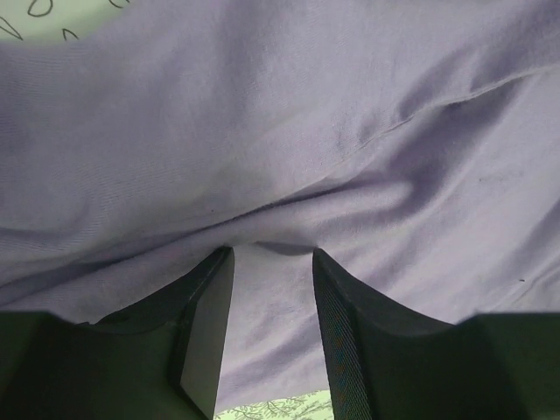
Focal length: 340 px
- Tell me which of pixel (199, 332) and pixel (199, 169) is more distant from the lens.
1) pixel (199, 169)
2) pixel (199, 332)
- 1)
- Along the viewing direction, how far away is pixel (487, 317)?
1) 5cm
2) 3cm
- 2)
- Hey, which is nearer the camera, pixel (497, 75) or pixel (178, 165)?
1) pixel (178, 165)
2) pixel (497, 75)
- 1)
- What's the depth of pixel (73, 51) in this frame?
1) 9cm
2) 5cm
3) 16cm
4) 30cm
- 1)
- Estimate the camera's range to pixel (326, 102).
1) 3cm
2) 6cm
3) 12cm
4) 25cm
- 3)
